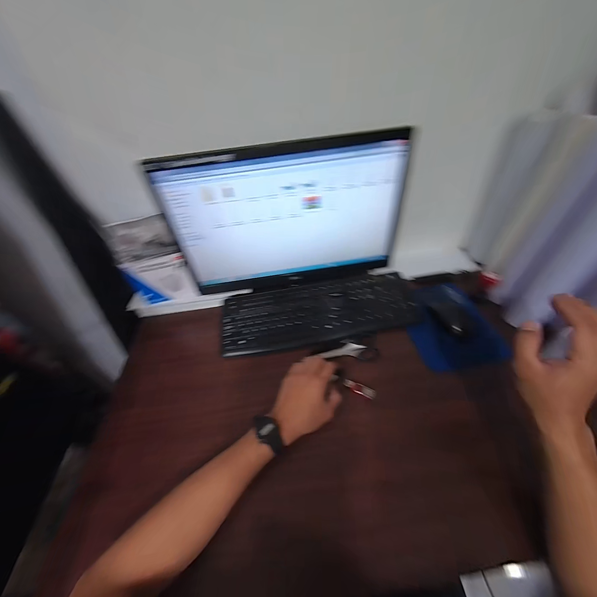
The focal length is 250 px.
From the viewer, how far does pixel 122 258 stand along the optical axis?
52.1 centimetres

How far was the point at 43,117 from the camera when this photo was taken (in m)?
0.44

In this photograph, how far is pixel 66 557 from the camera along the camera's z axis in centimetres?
33.6

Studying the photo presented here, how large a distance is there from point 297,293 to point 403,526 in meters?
0.44

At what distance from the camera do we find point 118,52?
0.50 metres

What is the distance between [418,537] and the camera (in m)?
0.35

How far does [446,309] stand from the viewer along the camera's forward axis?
0.56 metres

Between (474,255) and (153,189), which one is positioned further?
(474,255)

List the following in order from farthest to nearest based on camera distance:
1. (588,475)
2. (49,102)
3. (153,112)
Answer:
1. (153,112)
2. (49,102)
3. (588,475)

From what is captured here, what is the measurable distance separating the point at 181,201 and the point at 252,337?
29.3 centimetres

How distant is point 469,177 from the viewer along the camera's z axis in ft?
2.07

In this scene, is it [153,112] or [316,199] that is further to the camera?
[153,112]

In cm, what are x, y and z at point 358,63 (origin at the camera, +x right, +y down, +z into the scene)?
(16.6, -65.4, 70.4)

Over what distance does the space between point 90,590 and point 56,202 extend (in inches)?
23.62

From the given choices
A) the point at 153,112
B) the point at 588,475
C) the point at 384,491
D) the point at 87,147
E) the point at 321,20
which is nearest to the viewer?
the point at 588,475

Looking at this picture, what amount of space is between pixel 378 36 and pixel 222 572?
1134 mm

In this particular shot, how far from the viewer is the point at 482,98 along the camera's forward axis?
1.872ft

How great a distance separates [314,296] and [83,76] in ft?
1.96

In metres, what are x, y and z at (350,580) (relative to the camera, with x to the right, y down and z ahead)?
(0.073, 0.397, 0.356)

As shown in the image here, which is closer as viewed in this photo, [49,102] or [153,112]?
[49,102]

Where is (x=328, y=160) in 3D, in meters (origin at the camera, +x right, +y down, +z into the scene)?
(0.050, -0.232, 0.424)

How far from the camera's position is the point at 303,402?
0.41 metres

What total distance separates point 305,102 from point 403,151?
0.52m
